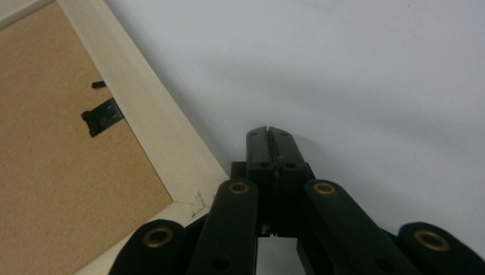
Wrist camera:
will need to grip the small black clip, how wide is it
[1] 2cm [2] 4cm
1

